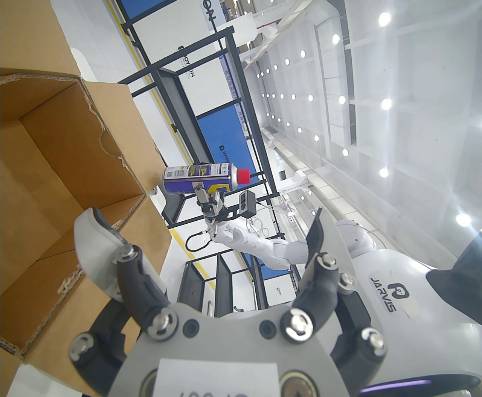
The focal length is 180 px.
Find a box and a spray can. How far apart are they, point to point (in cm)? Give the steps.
Box: pixel (77, 146), depth ≈ 32.6 cm
Spray can: pixel (220, 177), depth ≈ 38.3 cm
Offset across the image ≈ 27.1 cm
Depth offset = 38.3 − 32.6 = 5.7 cm
Straight-line distance = √(offset across the image² + depth offset²) = √(27.1² + 5.7²) = 27.7 cm
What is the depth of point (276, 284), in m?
4.611
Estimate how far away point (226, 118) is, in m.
2.818
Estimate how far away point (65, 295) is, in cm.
17.3
